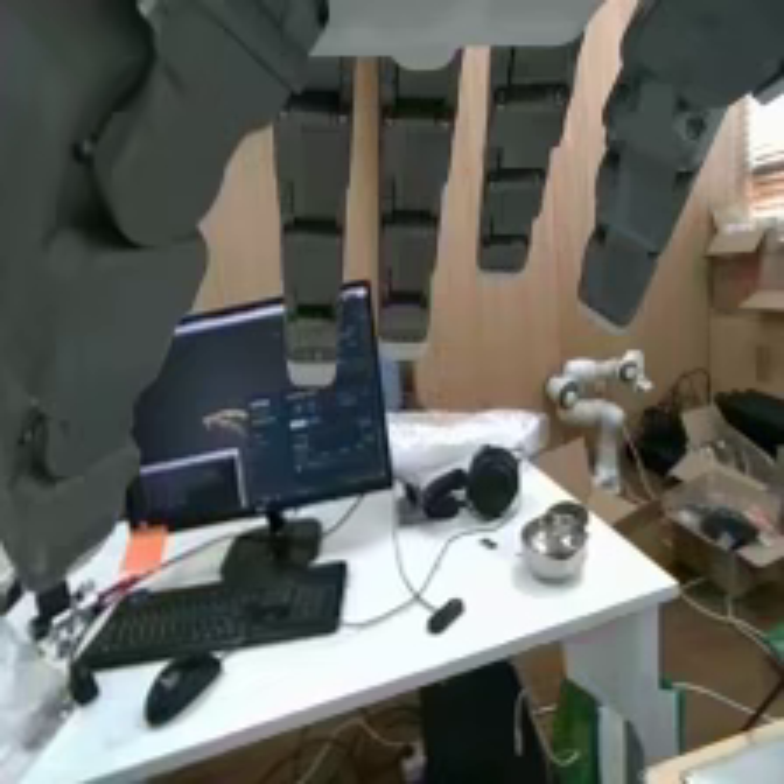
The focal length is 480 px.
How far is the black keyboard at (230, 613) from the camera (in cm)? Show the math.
Real size ≈ 43.0 cm
Endpoints: (99, 634), (341, 597)
Size in the image = √((341 - 99)² + (634 - 597)²) = 245 px
Depth = focal length · real size / size in the image = 480 · 43.0 / 245 = 84.2 cm
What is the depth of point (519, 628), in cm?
71.2
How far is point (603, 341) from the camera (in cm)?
291.7
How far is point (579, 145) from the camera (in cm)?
275.1
